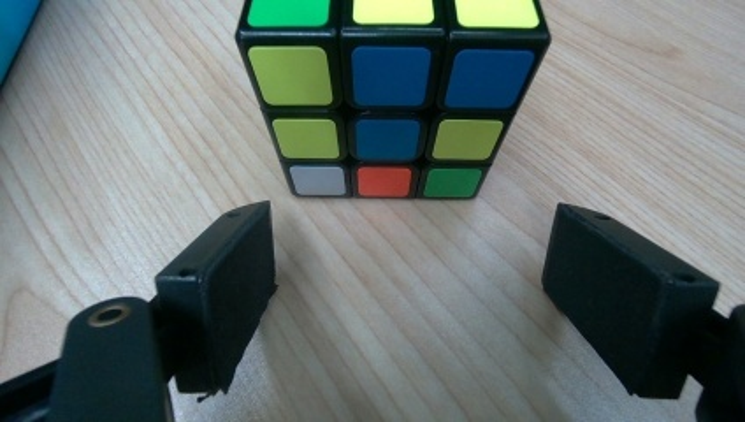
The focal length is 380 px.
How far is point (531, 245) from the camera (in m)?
0.107
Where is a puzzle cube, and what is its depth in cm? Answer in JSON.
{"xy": [392, 80], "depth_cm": 6.6}
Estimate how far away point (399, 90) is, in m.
0.068
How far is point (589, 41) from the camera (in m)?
0.148
